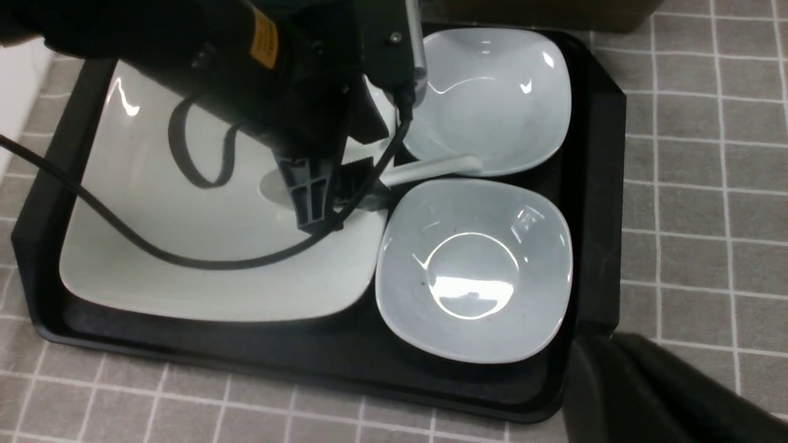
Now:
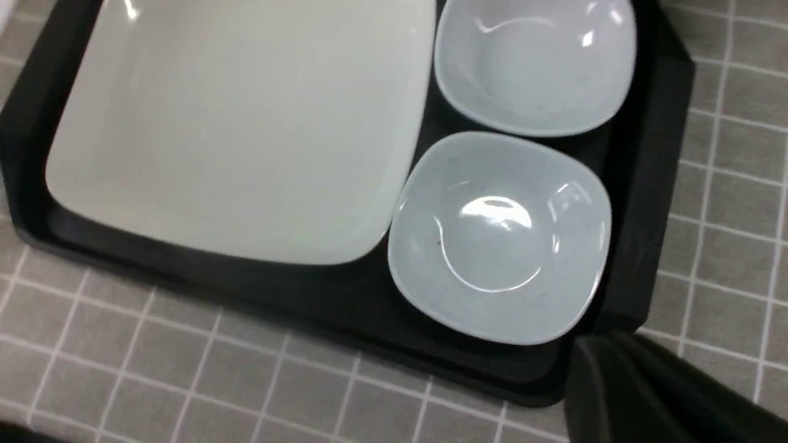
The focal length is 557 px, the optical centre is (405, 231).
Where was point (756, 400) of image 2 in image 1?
[738, 386]
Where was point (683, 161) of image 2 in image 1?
[629, 181]
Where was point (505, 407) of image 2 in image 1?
[507, 430]
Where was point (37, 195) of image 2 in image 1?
[53, 292]
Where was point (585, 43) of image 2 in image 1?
[526, 91]
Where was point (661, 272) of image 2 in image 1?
[627, 281]
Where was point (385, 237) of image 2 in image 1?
[372, 282]
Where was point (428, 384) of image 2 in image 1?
[432, 419]
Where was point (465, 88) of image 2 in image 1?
[427, 145]
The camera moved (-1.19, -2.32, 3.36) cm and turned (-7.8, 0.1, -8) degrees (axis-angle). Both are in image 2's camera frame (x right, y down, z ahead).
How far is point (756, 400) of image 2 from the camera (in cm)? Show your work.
Same point in image 1: (738, 386)
Lens distortion: small
With the camera's turn undone = (738, 386) rotated by (7.8, -0.1, 8) degrees = (707, 350)
Shift in y = 350 - 400 = -50 px
Pixels from centre = 350 - 231 = 119 px
Depth = (focal length × move down - pixels from centre × move ahead) / shift = (557 × (-2.32) - 119 × 3.36) / (-50) = (-1292.24 - 399.84) / (-50) = -1692.08 / (-50) = 33.8 cm
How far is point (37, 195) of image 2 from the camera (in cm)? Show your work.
Same point in image 1: (53, 292)
Lens distortion: small
With the camera's turn undone = (53, 292) rotated by (7.8, -0.1, 8) degrees = (52, 167)
Shift in y = 167 - 195 = -28 px
Pixels from centre = 167 - 231 = -64 px
Depth = (focal length × move down - pixels from centre × move ahead) / shift = (557 × (-2.32) - (-64) × 3.36) / (-28) = (-1292.24 - (-215.04)) / (-28) = -1077.2 / (-28) = 38.5 cm
